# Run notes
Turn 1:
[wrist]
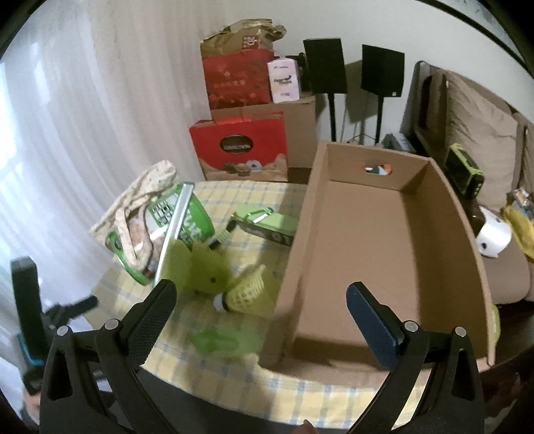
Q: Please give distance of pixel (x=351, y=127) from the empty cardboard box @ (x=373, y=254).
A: 89.7 centimetres
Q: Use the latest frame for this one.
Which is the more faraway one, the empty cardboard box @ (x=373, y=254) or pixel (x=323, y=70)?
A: pixel (x=323, y=70)
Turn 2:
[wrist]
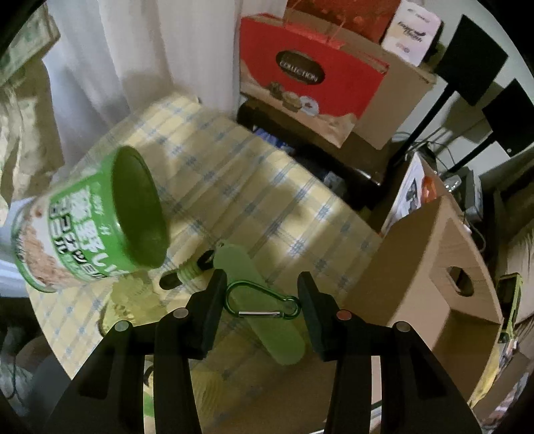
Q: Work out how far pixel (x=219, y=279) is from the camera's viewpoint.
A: 10.1 centimetres
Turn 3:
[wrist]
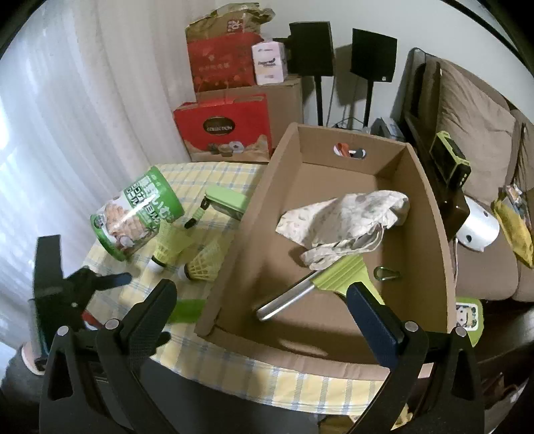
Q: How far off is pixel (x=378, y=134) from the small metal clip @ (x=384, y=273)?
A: 93.0 centimetres
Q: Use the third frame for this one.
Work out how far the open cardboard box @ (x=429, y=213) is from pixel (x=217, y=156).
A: 70.3 centimetres
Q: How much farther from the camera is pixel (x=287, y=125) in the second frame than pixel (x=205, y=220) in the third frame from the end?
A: 19.3 centimetres
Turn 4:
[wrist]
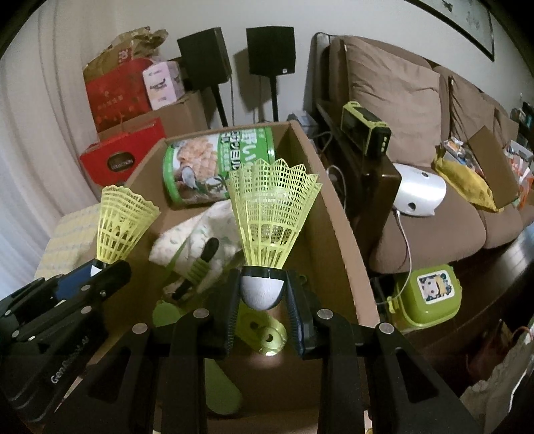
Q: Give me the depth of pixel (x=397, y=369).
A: 4.1 centimetres
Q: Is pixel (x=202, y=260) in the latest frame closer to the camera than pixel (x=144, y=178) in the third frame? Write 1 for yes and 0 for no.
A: 1
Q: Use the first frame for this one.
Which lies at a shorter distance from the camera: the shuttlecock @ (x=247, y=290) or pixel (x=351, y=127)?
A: the shuttlecock @ (x=247, y=290)
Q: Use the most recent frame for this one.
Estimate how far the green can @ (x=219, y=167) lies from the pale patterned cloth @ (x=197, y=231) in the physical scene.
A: 8.1 centimetres
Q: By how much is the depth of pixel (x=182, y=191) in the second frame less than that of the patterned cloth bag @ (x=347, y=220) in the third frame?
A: 4.0 centimetres
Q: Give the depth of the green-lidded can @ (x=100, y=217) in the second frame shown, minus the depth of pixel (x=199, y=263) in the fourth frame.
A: -7.6 centimetres
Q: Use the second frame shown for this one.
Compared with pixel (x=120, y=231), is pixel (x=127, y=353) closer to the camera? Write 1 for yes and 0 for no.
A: 1
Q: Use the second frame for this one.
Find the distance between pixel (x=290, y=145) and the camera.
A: 52.0 centimetres
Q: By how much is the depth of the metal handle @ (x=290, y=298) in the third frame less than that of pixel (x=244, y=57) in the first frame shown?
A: 26.8 centimetres
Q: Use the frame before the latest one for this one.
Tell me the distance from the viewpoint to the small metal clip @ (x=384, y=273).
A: 24.1 centimetres
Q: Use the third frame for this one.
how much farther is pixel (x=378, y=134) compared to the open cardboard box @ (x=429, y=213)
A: 67.6 centimetres
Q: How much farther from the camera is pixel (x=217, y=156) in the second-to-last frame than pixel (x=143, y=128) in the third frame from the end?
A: 51.0 centimetres
